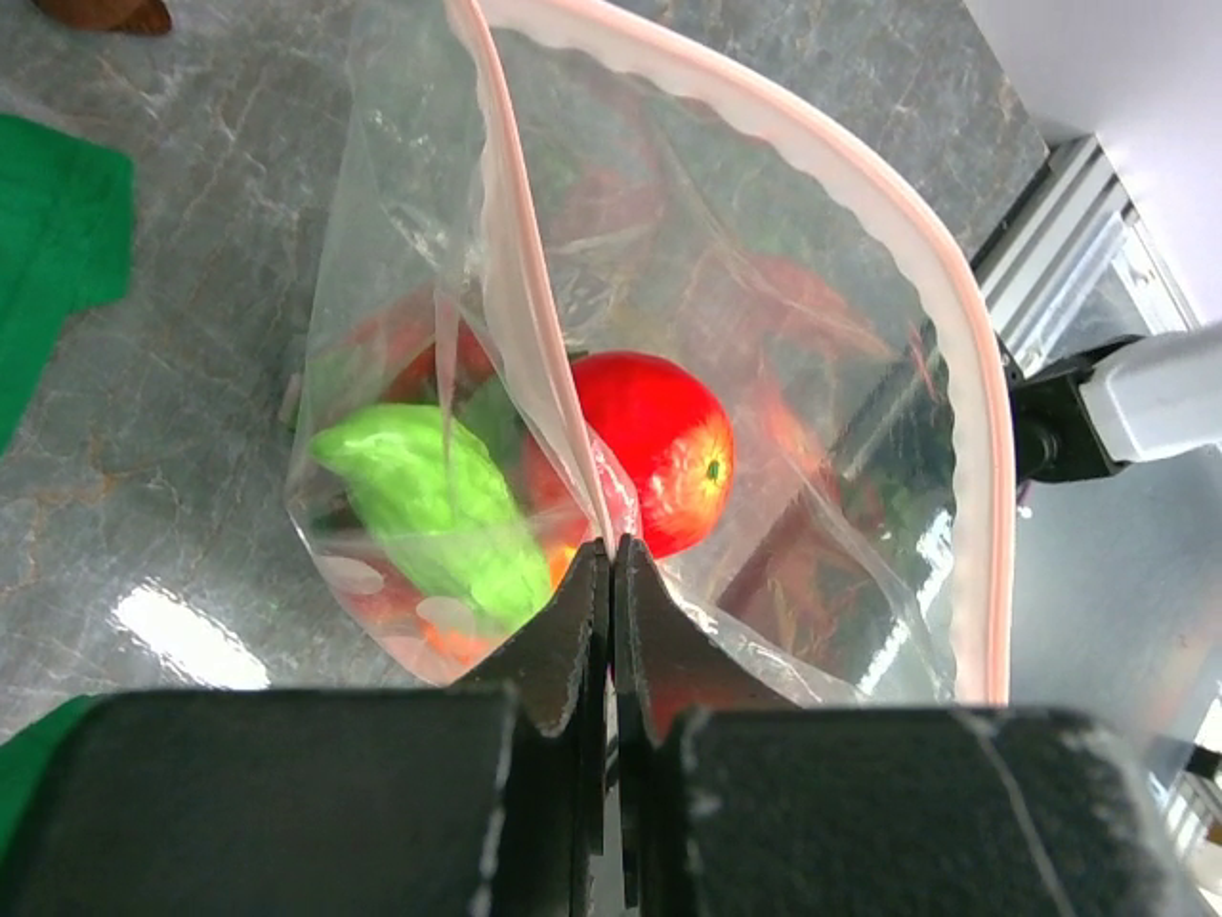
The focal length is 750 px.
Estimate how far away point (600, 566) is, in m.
0.13
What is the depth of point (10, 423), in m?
0.32
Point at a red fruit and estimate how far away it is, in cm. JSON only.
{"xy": [655, 415], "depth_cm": 26.5}
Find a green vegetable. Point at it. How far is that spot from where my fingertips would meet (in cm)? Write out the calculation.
Where the fingertips would meet: at (613, 555), depth ≈ 14.9 cm
Green vegetable: at (447, 524), depth ≈ 24.0 cm
Ahead = object depth − fingertip depth = 24.0 − 14.9 = 9.1 cm
Right of the fingertips ≈ -5.4 cm
Down from the fingertips ≈ 0.1 cm
Straight-line distance = √(ahead² + right² + down²) = √(9.1² + (-5.4)² + 0.1²) = 10.6 cm
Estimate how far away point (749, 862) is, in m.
0.03
